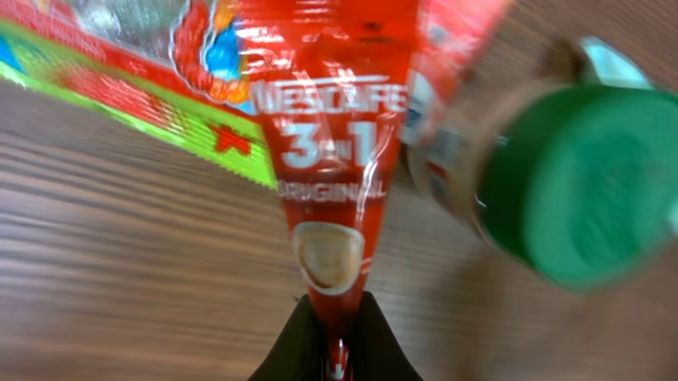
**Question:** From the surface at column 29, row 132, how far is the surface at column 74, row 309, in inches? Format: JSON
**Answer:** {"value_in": 3}

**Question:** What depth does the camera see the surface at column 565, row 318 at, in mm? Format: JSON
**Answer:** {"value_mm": 260}

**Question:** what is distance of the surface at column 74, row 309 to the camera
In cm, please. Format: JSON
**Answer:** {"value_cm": 16}

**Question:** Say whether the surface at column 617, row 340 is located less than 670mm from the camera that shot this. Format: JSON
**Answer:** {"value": true}

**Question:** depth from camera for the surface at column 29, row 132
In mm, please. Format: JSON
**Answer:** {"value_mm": 132}

